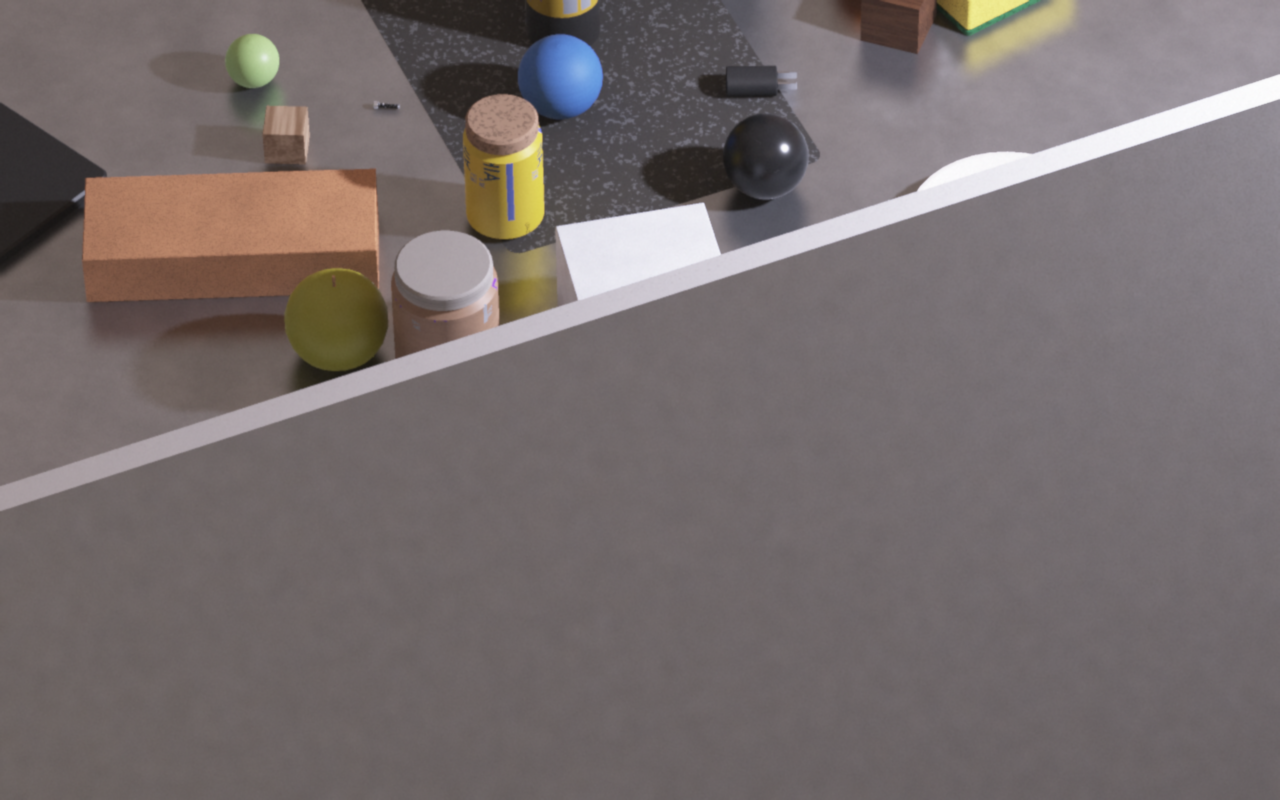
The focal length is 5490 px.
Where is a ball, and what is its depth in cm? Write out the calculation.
Position in the image: (252, 60)
Endpoints: (225, 61), (278, 61)
Apparent span = 278 - 225 = 53 px
True span ≈ 4.2 cm
Distance from the camera = focal length * true span / apparent span = 5490 * 4.2 / 53 = 435.1 cm
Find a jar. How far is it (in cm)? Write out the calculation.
Position in the image: (442, 291)
Endpoints: (392, 296), (497, 290)
Apparent span = sqrt((497 - 392)^2 + (296 - 290)^2) = 105 px
True span ≈ 7.8 cm
Distance from the camera = focal length * true span / apparent span = 5490 * 7.8 / 105 = 407.8 cm
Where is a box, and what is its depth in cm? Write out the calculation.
Position in the image: (226, 233)
Endpoints: (83, 240), (377, 230)
Apparent span = sqrt((377 - 83)^2 + (240 - 230)^2) = 294 px
True span ≈ 22.4 cm
Distance from the camera = focal length * true span / apparent span = 5490 * 22.4 / 294 = 418.3 cm
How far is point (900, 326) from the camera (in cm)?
369.5
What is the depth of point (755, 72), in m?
4.352
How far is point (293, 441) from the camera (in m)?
3.520
